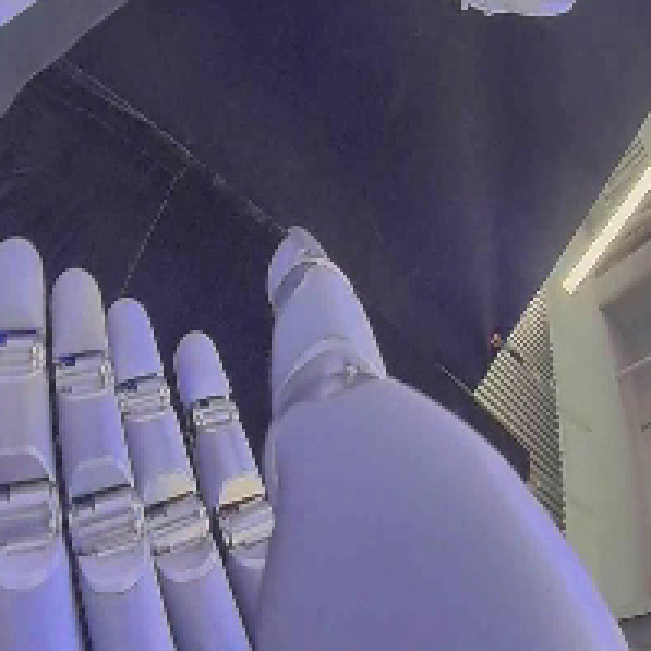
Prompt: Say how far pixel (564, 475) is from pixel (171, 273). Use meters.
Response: About 1.50 m

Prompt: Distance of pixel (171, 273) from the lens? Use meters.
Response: About 0.80 m

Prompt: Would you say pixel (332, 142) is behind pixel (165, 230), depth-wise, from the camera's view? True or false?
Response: True

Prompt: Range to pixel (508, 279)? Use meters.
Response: About 1.22 m

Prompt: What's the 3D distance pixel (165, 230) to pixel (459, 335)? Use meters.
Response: About 0.85 m

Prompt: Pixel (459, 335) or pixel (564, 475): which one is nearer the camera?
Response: Pixel (459, 335)

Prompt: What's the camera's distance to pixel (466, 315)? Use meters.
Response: About 1.24 m

